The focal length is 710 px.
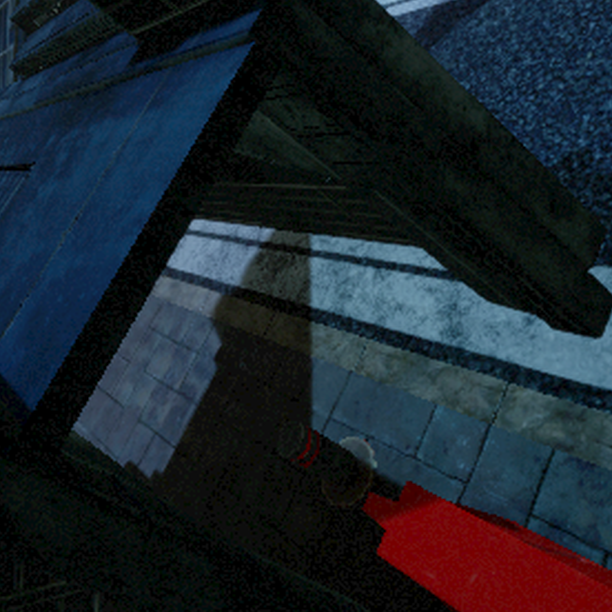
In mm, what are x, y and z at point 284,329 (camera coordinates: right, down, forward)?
(-207, 163, 6371)

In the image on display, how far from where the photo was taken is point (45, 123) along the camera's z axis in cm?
296

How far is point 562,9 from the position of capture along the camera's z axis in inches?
227

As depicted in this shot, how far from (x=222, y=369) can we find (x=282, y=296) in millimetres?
859

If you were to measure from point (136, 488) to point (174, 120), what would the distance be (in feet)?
3.15

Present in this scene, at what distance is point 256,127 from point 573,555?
2.59 metres

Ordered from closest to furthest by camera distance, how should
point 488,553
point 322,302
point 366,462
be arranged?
point 488,553
point 366,462
point 322,302

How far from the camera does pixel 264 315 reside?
6.68m

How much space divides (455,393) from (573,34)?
2989 millimetres

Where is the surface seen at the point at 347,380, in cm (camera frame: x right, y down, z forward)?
(27, 50, 552)

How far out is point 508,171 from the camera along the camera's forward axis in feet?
7.24

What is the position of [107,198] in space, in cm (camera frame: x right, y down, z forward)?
(-53, -28, 183)

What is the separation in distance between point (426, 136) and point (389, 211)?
20.4 inches

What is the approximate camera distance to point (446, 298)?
5.26 meters

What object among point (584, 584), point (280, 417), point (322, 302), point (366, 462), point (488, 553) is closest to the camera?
point (584, 584)

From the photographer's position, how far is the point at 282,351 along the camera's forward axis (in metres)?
6.20

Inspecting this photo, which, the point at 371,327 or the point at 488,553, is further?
the point at 371,327

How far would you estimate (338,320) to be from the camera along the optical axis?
6.01 meters

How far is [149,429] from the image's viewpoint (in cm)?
710

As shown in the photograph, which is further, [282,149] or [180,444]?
[180,444]

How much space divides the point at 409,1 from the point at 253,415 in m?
4.78

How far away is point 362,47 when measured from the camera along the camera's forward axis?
1823mm

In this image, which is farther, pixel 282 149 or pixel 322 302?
pixel 322 302
